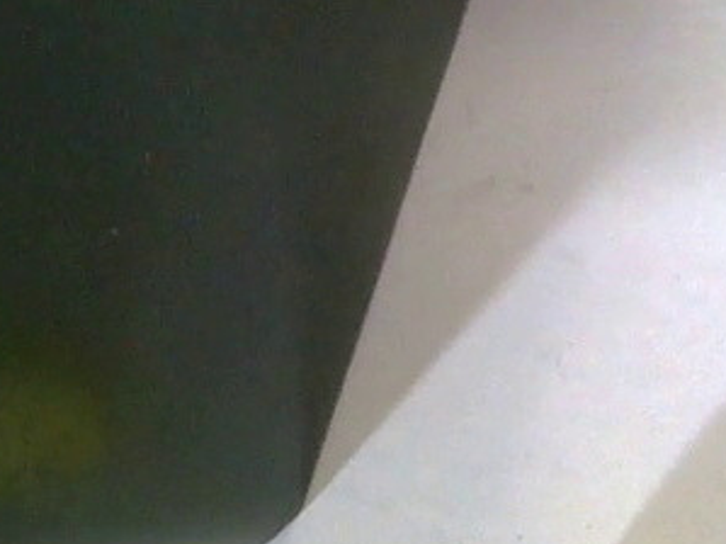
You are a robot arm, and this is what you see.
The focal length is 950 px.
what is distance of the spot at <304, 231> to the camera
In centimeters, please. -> 9.3 cm.
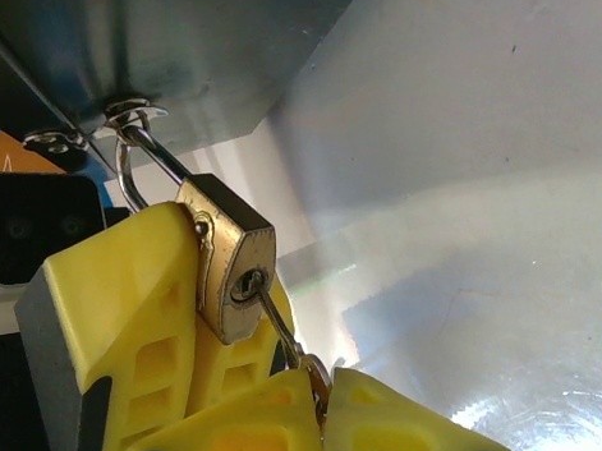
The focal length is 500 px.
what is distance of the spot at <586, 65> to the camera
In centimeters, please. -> 7.9 cm.
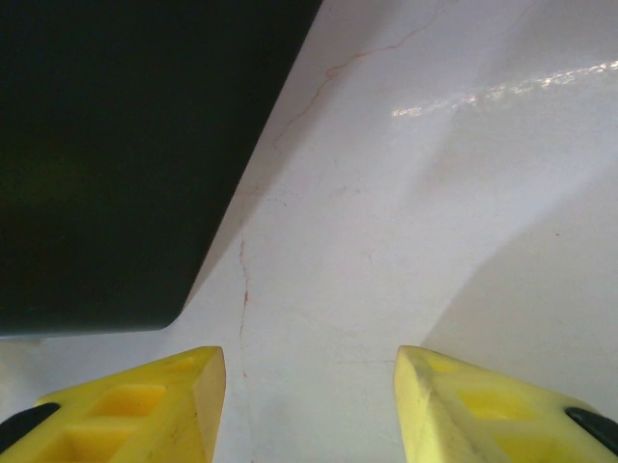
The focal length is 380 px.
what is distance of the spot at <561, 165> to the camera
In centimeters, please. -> 8.7 cm.
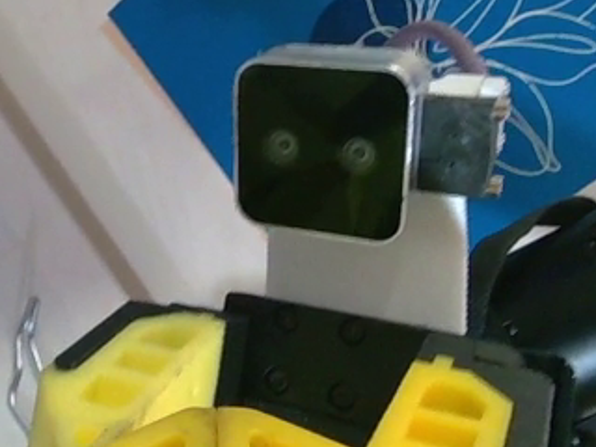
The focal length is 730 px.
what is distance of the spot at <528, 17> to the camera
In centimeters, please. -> 64.6 cm.
